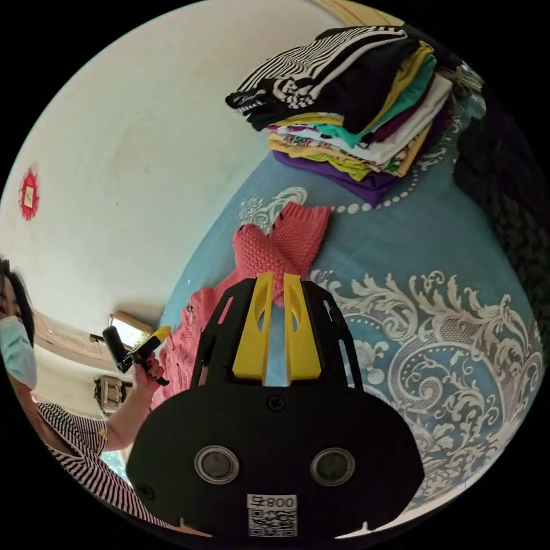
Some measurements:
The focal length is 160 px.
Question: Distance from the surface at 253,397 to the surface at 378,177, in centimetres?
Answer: 33.6 centimetres.

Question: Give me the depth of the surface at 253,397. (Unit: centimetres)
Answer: 4.6 centimetres.

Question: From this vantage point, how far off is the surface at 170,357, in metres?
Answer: 0.561 metres.

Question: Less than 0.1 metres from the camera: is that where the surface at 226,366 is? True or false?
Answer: True.

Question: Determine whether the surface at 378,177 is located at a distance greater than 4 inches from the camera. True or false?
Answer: True.

